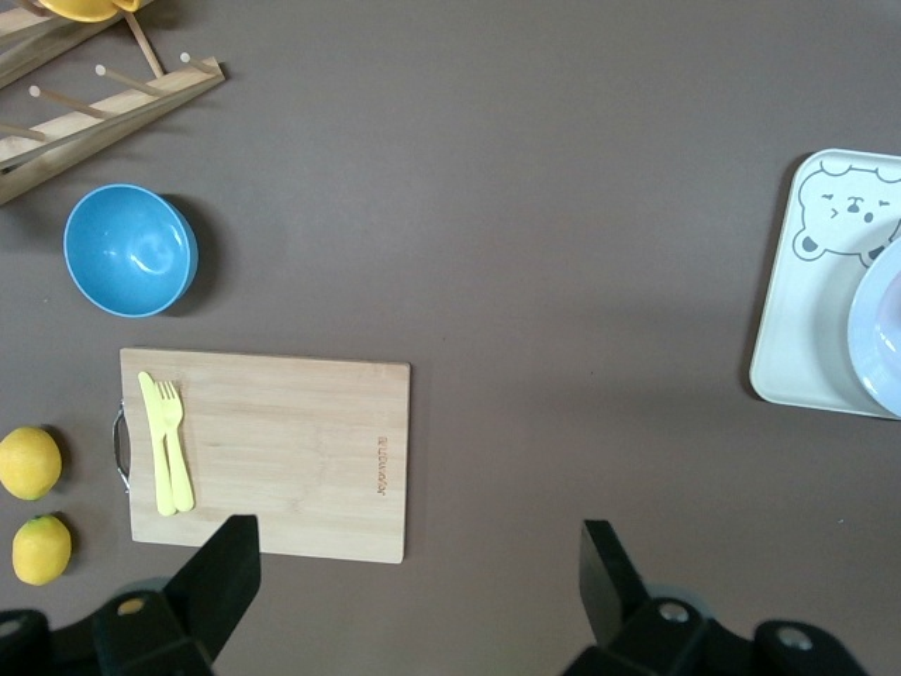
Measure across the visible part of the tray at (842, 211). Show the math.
True span ≈ 27.3 cm
Edge pixels: (824, 409), (827, 150)
Span in the image = sqrt((827 - 824)^2 + (409 - 150)^2) = 259 px
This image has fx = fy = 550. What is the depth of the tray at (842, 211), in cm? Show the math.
Distance = focal length * true span / span in the image = 550 * 27.3 / 259 = 58.0 cm
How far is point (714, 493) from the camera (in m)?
0.620
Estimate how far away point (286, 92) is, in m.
0.570
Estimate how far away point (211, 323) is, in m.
0.615
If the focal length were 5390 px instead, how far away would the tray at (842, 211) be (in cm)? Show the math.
Distance = focal length * true span / span in the image = 5390 * 27.3 / 259 = 568.1 cm
